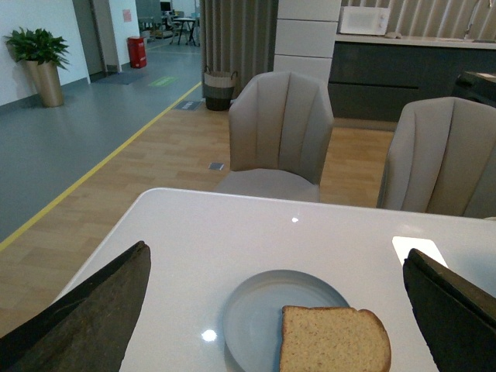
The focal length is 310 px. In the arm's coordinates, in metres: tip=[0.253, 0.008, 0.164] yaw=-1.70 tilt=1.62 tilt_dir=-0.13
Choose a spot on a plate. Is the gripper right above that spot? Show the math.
Plate: at (255, 314)
Where the gripper would land: below the picture
Offset right in the picture ≈ 0.016 m
Offset up in the picture ≈ 0.257 m
Picture right, in the arm's axes = (cos(yaw), sin(yaw)) = (cos(-1.70), sin(-1.70)) = (-0.129, -0.992)
Picture up, in the arm's axes = (-sin(yaw), cos(yaw)) = (0.992, -0.129)
Move = offset right · picture right + offset up · picture up = 0.016 · (-0.129, -0.992) + 0.257 · (0.992, -0.129) = (0.253, -0.049) m
Goal = tip + move = (0.253, 0.008) + (0.253, -0.049) = (0.506, -0.041) m
Length of the move = √(0.253² + (-0.049)²) = 0.258 m
Lined up (within 0.02 m)? 0.258 ≥ 0.02, so no
